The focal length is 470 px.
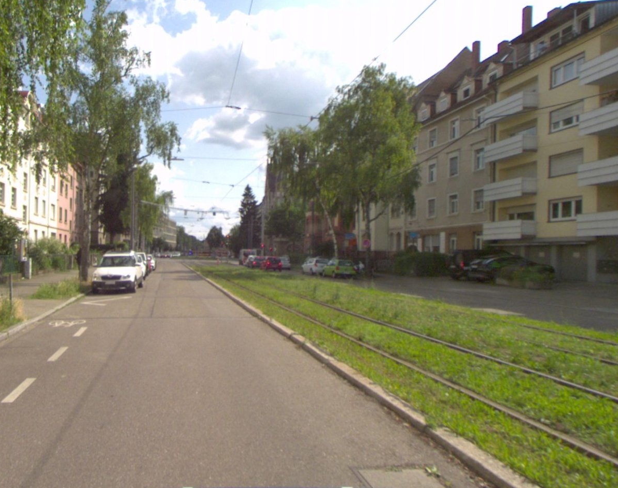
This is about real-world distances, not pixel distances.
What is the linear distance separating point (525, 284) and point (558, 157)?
11.0 meters

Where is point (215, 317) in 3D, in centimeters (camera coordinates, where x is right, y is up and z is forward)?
(-233, -178, 1108)

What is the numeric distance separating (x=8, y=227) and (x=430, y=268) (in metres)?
29.1

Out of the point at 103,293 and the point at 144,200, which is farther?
the point at 144,200

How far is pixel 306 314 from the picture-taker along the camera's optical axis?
12.1 m

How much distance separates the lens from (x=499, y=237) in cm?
3729

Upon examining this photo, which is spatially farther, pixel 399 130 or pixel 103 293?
pixel 399 130

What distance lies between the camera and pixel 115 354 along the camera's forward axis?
7.23 m

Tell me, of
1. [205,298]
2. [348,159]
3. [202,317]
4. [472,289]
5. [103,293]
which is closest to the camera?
[202,317]

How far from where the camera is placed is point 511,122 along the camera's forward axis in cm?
3828

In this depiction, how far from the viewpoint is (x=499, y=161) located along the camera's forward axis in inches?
1547

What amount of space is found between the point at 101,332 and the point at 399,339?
228 inches

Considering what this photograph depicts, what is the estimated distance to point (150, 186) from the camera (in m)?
56.3

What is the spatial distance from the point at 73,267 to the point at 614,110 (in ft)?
109

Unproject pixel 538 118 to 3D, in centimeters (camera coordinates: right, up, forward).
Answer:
(1399, 817, 3604)

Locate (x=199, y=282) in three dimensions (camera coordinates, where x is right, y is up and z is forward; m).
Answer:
(-5.73, -1.93, 23.22)

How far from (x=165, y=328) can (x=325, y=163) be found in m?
29.6

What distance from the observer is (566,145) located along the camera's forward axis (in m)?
33.7

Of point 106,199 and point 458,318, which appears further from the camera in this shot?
point 106,199

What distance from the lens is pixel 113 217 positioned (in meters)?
66.8

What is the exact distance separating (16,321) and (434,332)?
8.59 m

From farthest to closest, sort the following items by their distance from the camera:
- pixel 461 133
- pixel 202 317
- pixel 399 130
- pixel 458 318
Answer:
pixel 461 133 → pixel 399 130 → pixel 458 318 → pixel 202 317

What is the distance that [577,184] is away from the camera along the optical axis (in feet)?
108
